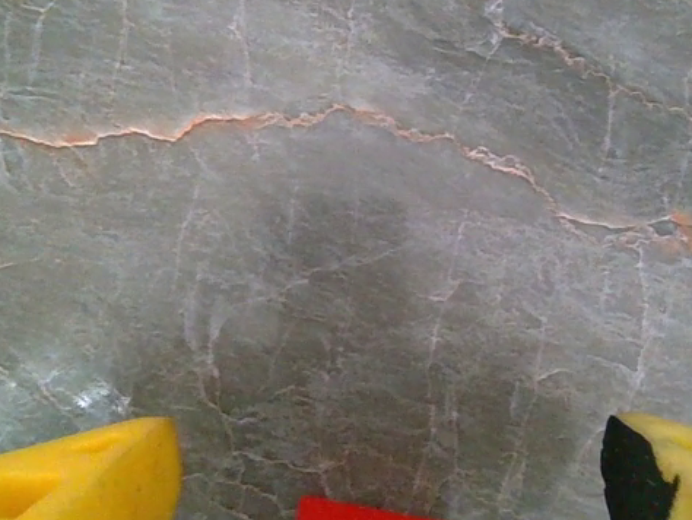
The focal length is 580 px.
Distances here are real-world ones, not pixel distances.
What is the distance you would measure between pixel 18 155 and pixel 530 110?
10.3 cm

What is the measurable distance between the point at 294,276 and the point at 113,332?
0.04 metres

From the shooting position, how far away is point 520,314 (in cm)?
11.7

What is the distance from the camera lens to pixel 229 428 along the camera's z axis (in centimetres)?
11.6

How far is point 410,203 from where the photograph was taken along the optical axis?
11.6 centimetres

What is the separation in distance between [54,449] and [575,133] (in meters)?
0.11

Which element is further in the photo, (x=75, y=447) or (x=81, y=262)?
(x=81, y=262)

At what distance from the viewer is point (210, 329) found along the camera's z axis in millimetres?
115

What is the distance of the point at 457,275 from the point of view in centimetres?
11.6

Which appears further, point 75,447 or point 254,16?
point 254,16

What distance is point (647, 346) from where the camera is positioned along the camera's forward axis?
117 millimetres

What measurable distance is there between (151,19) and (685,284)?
0.401 feet

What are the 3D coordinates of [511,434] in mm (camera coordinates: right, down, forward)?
(34, 36, 117)

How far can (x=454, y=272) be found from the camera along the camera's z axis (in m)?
0.12

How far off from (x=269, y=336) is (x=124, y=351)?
1.11 inches

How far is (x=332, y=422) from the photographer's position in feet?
0.38

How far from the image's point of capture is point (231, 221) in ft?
0.38

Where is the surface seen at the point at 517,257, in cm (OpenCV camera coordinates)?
(3.5, 0.0, 11.6)

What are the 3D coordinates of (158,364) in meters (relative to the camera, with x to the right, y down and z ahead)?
(-0.037, 0.020, 0.115)

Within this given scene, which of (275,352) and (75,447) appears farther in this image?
(275,352)

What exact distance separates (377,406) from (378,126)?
0.185 ft
